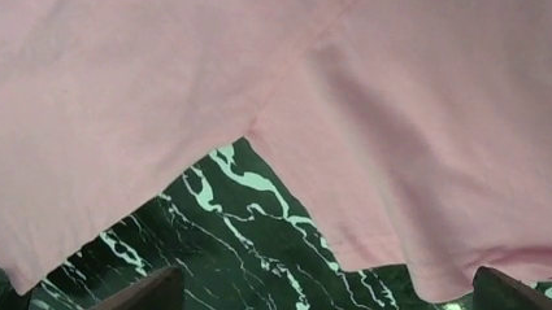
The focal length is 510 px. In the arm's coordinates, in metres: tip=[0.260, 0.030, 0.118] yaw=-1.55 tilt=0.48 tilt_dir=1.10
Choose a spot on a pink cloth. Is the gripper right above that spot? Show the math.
Pink cloth: at (435, 60)
Going straight down, the gripper lands at: (429, 122)
Gap right in the picture ≈ 0.000 m
Gap up in the picture ≈ 0.028 m
Picture right, in the arm's axes = (cos(yaw), sin(yaw)) = (cos(-1.55), sin(-1.55)) = (0.021, -1.000)
Picture up, in the arm's axes = (-sin(yaw), cos(yaw)) = (1.000, 0.021)
Move = gap right × picture right + gap up × picture up = 0.000 × (0.021, -1.000) + 0.028 × (1.000, 0.021) = (0.028, 0.001) m
Target = tip + move = (0.260, 0.030) + (0.028, 0.001) = (0.288, 0.031) m
Length of the move = √(0.028² + 0.001²) = 0.028 m
Lined up (within 0.02 m)? 0.028 ≥ 0.02, so no
